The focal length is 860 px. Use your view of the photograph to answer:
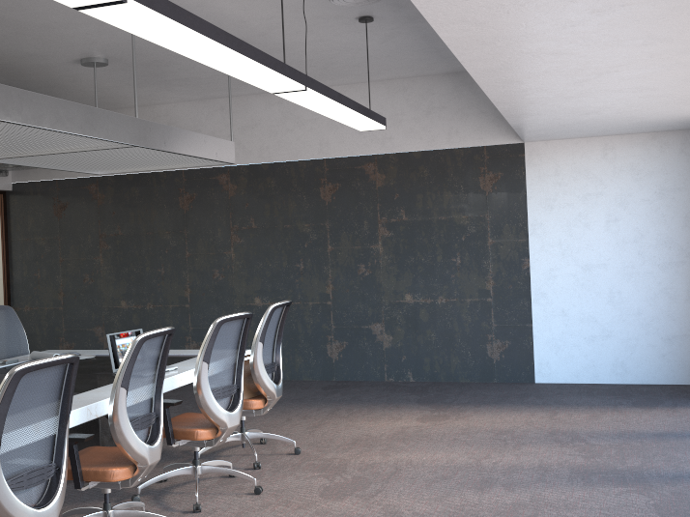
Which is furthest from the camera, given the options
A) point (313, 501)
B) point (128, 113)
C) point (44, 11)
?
point (128, 113)

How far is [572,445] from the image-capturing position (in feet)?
21.1

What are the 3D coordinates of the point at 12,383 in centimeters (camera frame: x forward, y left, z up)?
(325, 128, -48)

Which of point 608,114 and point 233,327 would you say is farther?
point 608,114

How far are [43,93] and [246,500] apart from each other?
575cm

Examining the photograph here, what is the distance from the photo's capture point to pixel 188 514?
5064mm

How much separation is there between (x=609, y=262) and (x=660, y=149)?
124cm

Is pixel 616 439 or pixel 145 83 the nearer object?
pixel 616 439

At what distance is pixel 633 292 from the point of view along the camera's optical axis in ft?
29.2

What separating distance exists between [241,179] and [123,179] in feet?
5.20

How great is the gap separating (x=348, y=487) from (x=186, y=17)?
10.8 ft

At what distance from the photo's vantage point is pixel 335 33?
286 inches

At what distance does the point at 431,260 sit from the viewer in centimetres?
947

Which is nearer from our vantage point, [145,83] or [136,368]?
[136,368]

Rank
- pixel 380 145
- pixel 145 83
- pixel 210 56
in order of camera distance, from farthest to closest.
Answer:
pixel 380 145, pixel 145 83, pixel 210 56

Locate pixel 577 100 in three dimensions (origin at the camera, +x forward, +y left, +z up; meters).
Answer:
(6.43, -1.72, 1.17)

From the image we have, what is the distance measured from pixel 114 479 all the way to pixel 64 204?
23.2 ft

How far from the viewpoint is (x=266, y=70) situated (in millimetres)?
4276

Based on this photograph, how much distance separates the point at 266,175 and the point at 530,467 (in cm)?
520

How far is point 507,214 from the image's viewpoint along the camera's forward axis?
9226 mm

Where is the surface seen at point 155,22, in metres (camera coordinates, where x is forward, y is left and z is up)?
(3.25, 0.73, 0.91)

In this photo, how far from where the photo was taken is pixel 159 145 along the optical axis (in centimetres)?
608

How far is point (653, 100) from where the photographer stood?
6.64m
